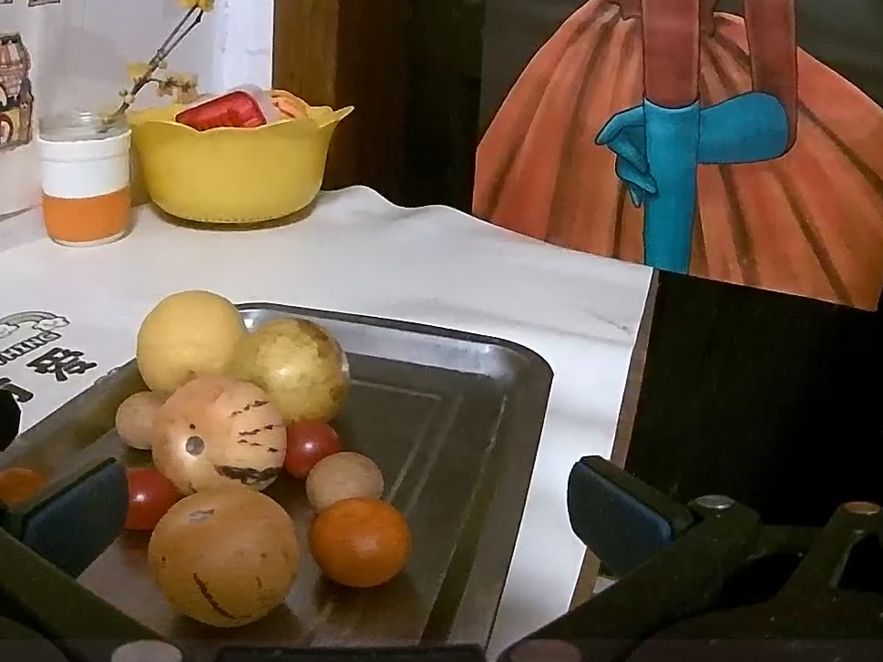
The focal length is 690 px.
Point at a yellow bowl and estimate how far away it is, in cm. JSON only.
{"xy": [241, 181], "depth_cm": 56.1}
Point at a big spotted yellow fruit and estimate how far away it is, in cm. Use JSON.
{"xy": [222, 555], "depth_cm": 17.8}
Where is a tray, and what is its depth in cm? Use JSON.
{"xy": [487, 397], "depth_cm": 33.6}
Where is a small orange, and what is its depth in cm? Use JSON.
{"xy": [362, 540], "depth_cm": 20.4}
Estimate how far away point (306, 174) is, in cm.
59.2
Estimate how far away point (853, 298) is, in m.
0.714
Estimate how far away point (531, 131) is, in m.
0.833
